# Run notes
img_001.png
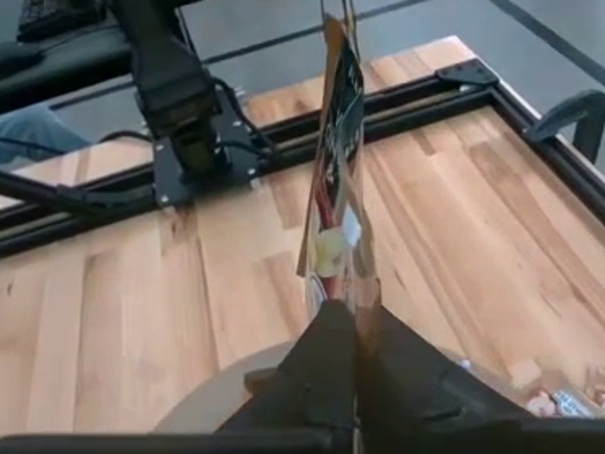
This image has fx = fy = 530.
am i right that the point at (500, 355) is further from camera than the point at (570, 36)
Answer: Nope
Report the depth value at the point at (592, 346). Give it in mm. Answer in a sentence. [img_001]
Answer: The camera is separated from the point at (592, 346) by 421 mm.
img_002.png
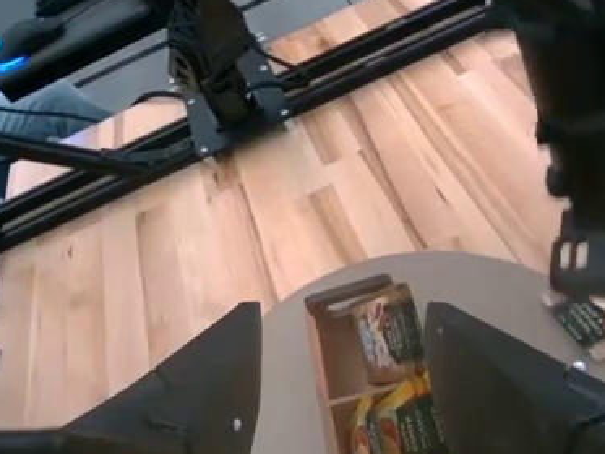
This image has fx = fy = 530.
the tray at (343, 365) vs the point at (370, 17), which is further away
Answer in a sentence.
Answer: Given the tray at (343, 365) and the point at (370, 17), the farther one from the lens is the point at (370, 17).
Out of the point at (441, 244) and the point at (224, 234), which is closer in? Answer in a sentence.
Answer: In this photo, of the point at (441, 244) and the point at (224, 234), the one closer to the camera is the point at (441, 244).
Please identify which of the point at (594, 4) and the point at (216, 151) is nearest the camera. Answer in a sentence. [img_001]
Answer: Of the point at (594, 4) and the point at (216, 151), the shallower in depth is the point at (216, 151).
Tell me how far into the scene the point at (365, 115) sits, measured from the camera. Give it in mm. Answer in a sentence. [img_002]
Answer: The range from the camera to the point at (365, 115) is 616 mm.
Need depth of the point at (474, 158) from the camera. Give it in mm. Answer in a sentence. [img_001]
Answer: Measured from the camera, the point at (474, 158) is 597 mm away.
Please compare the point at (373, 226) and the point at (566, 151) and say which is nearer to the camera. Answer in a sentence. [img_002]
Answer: Of the point at (373, 226) and the point at (566, 151), the camera is closer to the point at (566, 151).
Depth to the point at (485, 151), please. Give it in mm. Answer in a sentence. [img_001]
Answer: By my estimate, the point at (485, 151) is 602 mm from the camera.
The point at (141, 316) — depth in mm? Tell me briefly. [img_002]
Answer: The point at (141, 316) is at a depth of 536 mm.
